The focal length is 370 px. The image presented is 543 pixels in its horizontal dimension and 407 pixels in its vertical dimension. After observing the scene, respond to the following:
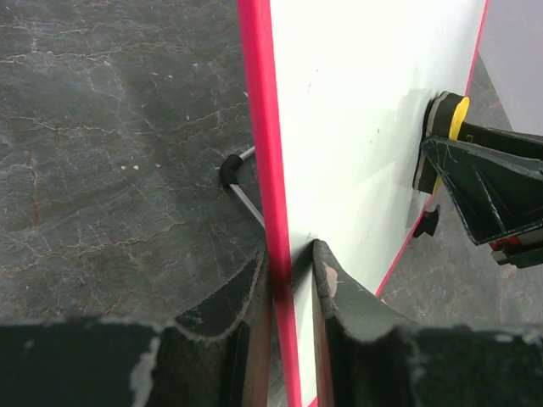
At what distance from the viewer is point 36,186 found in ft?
0.64

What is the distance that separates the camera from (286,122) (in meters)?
0.11

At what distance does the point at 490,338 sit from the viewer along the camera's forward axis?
3.2cm

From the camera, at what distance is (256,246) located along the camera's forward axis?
0.843 feet

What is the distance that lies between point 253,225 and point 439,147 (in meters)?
0.14

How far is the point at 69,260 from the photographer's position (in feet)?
0.63

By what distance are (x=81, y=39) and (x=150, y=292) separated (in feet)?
0.53

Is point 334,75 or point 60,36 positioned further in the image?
point 60,36

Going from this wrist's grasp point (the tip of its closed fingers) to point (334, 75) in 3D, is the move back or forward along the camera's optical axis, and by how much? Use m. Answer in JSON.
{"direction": "back", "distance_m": 0.025}

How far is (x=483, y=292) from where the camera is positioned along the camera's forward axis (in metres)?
0.41

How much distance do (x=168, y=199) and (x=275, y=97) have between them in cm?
15.1

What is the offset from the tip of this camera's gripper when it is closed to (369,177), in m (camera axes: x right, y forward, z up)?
(0.041, 0.033, 0.032)

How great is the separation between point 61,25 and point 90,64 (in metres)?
0.03

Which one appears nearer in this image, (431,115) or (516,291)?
(431,115)

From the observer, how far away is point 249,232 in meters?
0.26

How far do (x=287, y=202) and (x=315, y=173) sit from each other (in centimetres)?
1.9

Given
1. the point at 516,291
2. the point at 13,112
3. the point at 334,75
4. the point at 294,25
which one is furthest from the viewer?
the point at 516,291

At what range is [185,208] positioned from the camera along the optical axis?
0.24m

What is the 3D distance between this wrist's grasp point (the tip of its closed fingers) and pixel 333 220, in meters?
0.02

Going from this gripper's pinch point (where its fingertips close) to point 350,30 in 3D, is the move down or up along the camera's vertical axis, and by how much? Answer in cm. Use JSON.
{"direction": "up", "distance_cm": 7.9}

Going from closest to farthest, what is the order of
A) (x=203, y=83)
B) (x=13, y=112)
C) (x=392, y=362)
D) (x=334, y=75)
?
(x=392, y=362)
(x=334, y=75)
(x=13, y=112)
(x=203, y=83)

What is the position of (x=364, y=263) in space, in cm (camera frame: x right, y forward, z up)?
(5.5, 21.5, -3.6)

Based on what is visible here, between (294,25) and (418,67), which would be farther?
(418,67)

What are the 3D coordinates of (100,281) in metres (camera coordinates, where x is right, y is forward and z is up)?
(-0.089, 0.196, -0.040)

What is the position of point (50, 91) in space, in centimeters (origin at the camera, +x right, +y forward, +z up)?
(-12.4, 21.4, 6.3)

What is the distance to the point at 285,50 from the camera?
9.6cm
